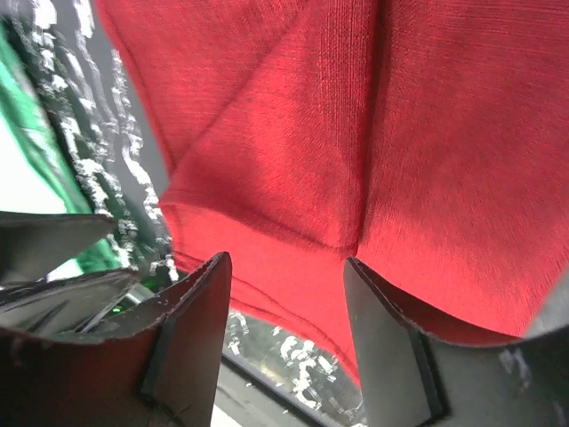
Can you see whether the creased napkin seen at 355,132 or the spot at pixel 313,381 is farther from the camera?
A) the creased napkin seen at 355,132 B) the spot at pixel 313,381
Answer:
B
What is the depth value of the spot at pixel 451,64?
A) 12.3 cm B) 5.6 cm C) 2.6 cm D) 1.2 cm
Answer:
A
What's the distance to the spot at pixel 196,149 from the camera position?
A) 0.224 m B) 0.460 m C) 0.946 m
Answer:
A
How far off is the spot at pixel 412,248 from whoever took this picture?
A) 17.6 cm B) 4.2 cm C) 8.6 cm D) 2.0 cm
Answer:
A
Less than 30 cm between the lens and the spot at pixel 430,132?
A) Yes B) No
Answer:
A
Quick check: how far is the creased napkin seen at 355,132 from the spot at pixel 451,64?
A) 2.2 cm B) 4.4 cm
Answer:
B
